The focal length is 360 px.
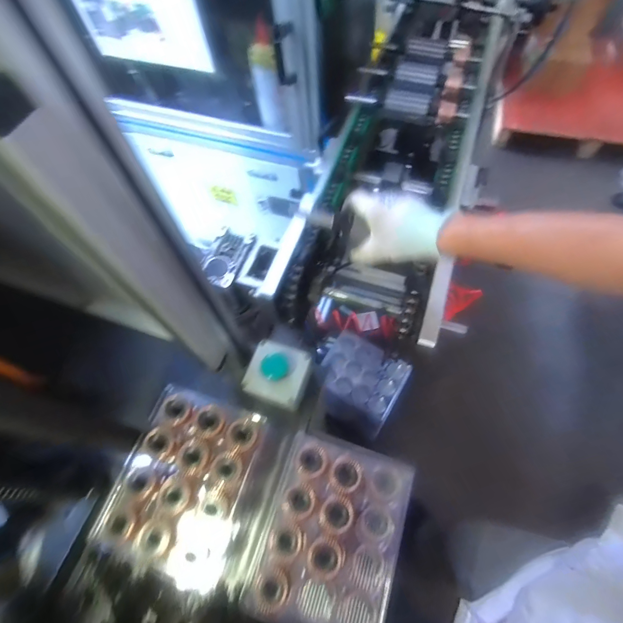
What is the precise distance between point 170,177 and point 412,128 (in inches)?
29.33

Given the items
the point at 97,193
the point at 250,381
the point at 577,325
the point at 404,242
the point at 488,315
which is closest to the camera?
the point at 97,193

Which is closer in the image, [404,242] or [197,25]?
[404,242]

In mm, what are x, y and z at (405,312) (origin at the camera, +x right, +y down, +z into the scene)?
(147, 2, 559)

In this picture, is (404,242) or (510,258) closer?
(510,258)

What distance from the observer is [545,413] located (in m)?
1.29

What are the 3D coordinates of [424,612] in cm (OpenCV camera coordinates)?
(31.8, 84.7, 101.4)

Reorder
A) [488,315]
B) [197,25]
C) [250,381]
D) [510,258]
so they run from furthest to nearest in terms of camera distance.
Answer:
[488,315], [197,25], [250,381], [510,258]

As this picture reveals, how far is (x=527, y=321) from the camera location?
1221 millimetres

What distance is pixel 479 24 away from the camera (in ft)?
2.83

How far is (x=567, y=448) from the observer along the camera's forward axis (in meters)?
1.26

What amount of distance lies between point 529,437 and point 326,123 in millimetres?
1293

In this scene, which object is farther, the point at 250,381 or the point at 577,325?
the point at 577,325

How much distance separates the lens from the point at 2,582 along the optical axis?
41.8 cm

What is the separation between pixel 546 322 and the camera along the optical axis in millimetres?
1187

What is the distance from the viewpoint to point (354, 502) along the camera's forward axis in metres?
0.43

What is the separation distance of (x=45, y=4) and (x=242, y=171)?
1.02 meters

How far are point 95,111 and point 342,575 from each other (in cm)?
50.2

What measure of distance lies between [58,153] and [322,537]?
442 millimetres

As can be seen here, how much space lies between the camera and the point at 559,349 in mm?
1182

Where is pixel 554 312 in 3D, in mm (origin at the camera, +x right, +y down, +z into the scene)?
(770, 2, 1144)

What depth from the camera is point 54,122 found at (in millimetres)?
187

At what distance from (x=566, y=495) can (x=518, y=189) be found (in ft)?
5.14
